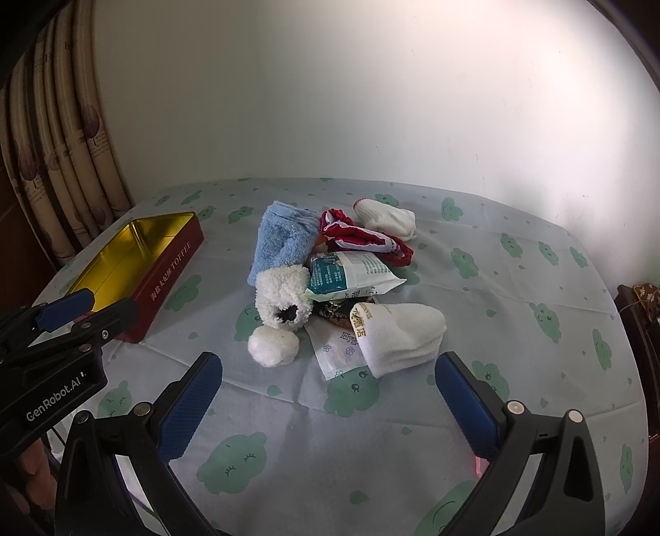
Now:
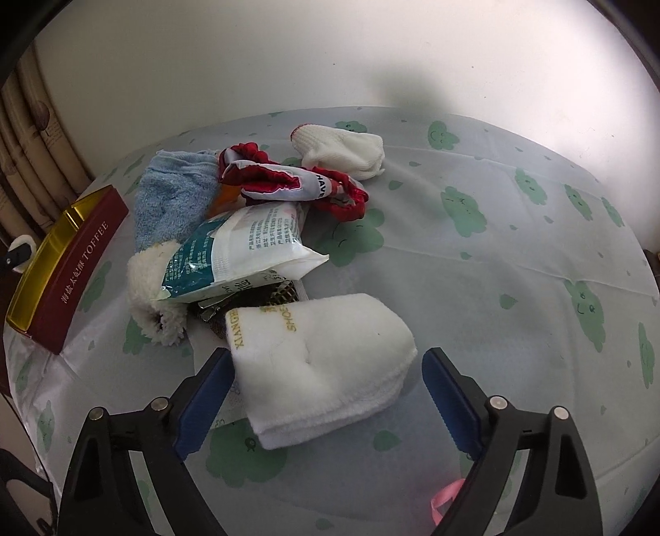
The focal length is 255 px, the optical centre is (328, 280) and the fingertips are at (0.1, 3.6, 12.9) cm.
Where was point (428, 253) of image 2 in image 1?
[445, 287]
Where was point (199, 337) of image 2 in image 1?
[317, 325]
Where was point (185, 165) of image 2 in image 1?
[299, 217]
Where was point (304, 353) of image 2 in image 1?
[397, 324]
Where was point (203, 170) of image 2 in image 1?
[311, 222]
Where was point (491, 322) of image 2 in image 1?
[481, 323]
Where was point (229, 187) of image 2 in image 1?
[325, 237]
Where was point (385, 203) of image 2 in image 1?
[416, 257]
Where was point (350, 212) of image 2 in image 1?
[403, 261]
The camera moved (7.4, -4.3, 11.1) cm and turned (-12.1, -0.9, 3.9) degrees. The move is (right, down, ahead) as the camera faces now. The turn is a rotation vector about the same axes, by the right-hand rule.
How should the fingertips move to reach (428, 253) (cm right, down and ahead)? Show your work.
Same point in image 1: (445, 287)
Lens distortion: small
With the camera's turn undone = (445, 287) rotated by (12.1, 0.9, -3.9) degrees = (451, 224)
Shift in y = 224 − 253 = -29 px
Pixels from centre = 224 − 280 = -56 px
Depth = (focal length × move down − pixels from centre × move ahead) / shift = (255 × (-4.3) − (-56) × 11.1) / (-29) = (-1096.5 − (-621.6)) / (-29) = -474.9 / (-29) = 16.4 cm
Right of the camera ≈ 6.9 cm
Down from the camera ≈ -1.8 cm
From the fingertips = (right, down, depth) − fingertips = (6.9, -1.8, 16.4) − (0.1, 3.6, 12.9) = (6.8, -5.4, 3.5) cm
Between the fingers? no
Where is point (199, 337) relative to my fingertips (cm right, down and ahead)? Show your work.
Same point in image 1: (317, 325)
Lens distortion: too large to triangulate
Depth ≈ 14.3 cm
Right of the camera ≈ -8.2 cm
Down from the camera ≈ 3.6 cm
From the fingertips = (right, down, depth) − fingertips = (-8.2, 3.6, 14.3) − (0.1, 3.6, 12.9) = (-8.3, 0.0, 1.4) cm
Between the fingers? no
